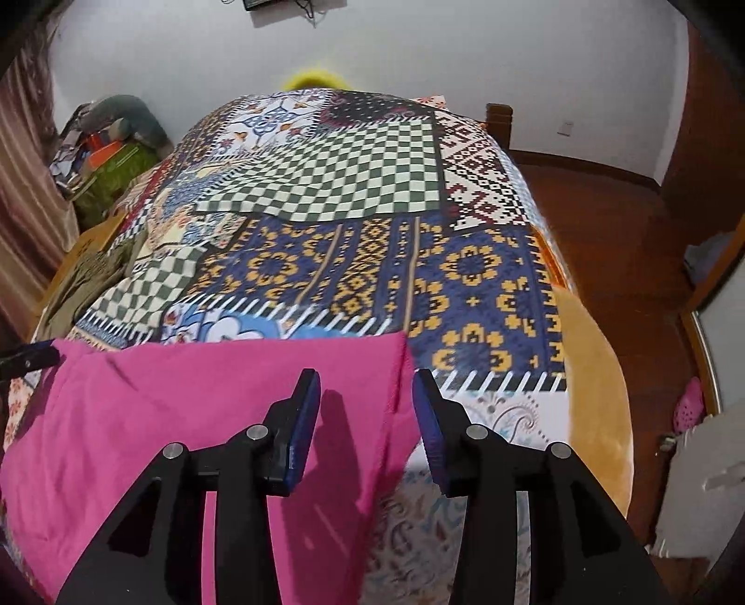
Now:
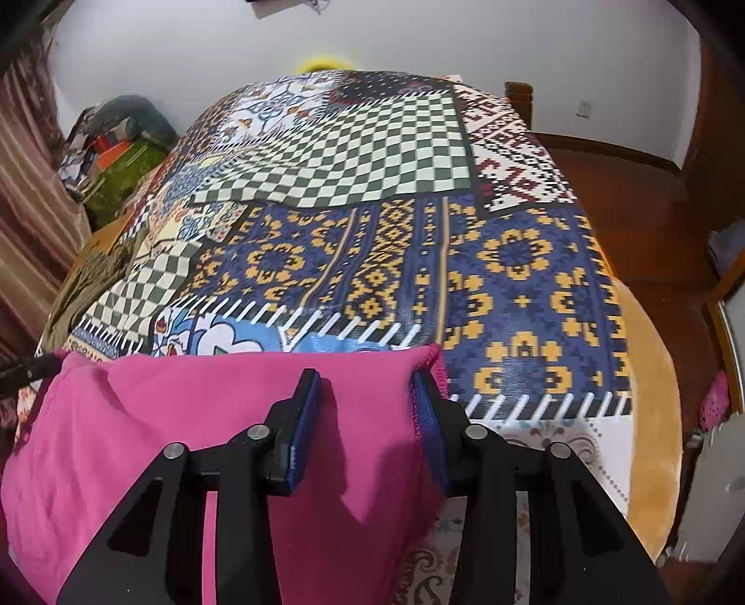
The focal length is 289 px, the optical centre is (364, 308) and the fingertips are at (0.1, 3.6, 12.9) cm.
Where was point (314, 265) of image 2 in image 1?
[306, 271]
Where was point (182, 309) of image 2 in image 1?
[191, 304]
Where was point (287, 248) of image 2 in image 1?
[282, 256]
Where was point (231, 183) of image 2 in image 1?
[231, 196]
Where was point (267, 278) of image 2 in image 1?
[266, 281]
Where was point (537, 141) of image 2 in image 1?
[504, 167]
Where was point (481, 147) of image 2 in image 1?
[453, 173]
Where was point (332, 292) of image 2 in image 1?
[321, 293]
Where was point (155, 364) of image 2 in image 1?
[168, 350]
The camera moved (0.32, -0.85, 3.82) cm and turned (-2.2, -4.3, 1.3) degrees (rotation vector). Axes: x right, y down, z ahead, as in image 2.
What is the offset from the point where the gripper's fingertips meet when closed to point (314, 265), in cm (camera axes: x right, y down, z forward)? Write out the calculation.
Same point in image 1: (306, 271)
Lens distortion: small
With the camera's turn undone = (306, 271) rotated by (2.2, 4.3, -1.3) degrees = (327, 261)
Parallax in x = 327 - 314 = 13 px
Pixels from centre = 327 - 364 = -37 px
Depth = (focal length × move right - pixels from centre × move ahead) / parallax = (289 × 0.32 - (-37) × 3.82) / 13 = (92.48 - (-141.34)) / 13 = 233.82 / 13 = 18.0 cm
Right of the camera = (x - centre x) × depth / focal length = (314 - 364) × 18.0 / 289 = -3.1 cm
Down from the camera = (y - centre y) × depth / focal length = (265 - 308) × 18.0 / 289 = -2.7 cm
Offset = (right, down, depth) - fingertips = (-3.1, -2.7, 18.0) - (0.1, 3.6, 12.9) = (-3.2, -6.3, 5.1) cm
Would closing now pinch that exact spot? no
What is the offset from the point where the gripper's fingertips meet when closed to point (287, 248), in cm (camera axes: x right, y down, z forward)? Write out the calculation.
Same point in image 1: (282, 256)
Lens distortion: small
With the camera's turn undone = (282, 256) rotated by (2.2, 4.3, -1.3) degrees = (303, 247)
Parallax in x = 303 - 287 = 16 px
Pixels from centre = 303 - 364 = -61 px
Depth = (focal length × move right - pixels from centre × move ahead) / parallax = (289 × 0.32 - (-61) × 3.82) / 16 = (92.48 - (-233.02)) / 16 = 325.5 / 16 = 20.3 cm
Right of the camera ≈ -5.7 cm
Down from the camera ≈ -4.4 cm
Offset = (right, down, depth) - fingertips = (-5.7, -4.4, 20.3) - (0.1, 3.6, 12.9) = (-5.8, -8.0, 7.4) cm
Would closing now pinch that exact spot? no
